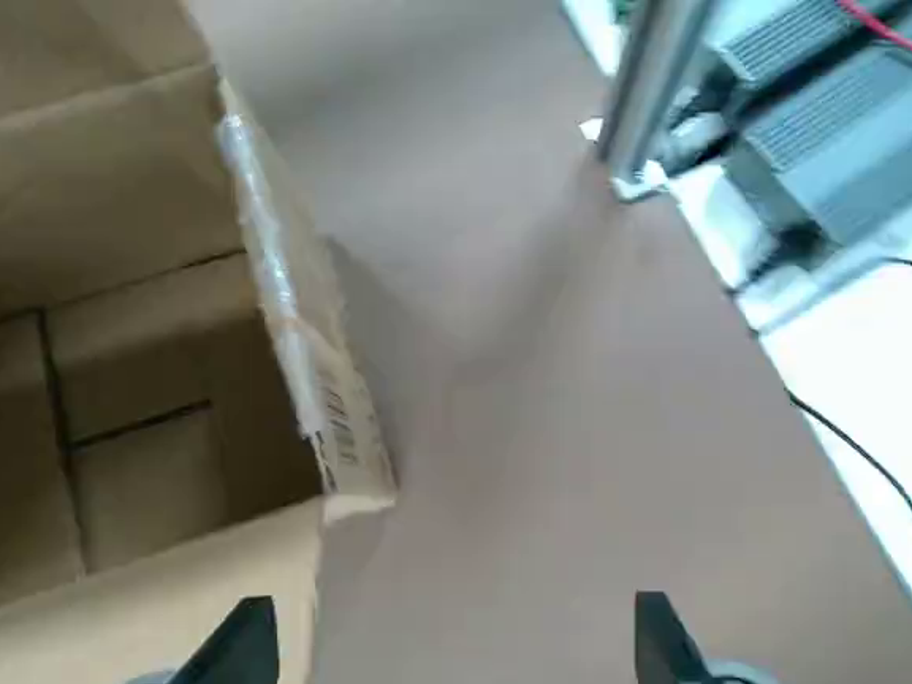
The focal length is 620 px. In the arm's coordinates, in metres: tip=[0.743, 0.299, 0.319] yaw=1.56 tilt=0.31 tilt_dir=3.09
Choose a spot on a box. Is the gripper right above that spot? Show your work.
Box: pixel (181, 426)
Going straight down, the gripper lands at: (480, 537)
Error right in the picture ≈ -0.223 m
Error up in the picture ≈ 0.083 m
Picture right, in the arm's axes = (cos(yaw), sin(yaw)) = (cos(1.56), sin(1.56)) = (0.011, 1.000)
Picture up, in the arm's axes = (-sin(yaw), cos(yaw)) = (-1.000, 0.011)
Move = error right × picture right + error up × picture up = -0.223 × (0.011, 1.000) + 0.083 × (-1.000, 0.011) = (-0.085, -0.222) m
New position = tip + move = (0.743, 0.299) + (-0.085, -0.222) = (0.658, 0.077) m
Length of the move = √((-0.085)² + (-0.222)²) = 0.238 m
Lined up (within 0.02 m)? 0.238 ≥ 0.02, so no
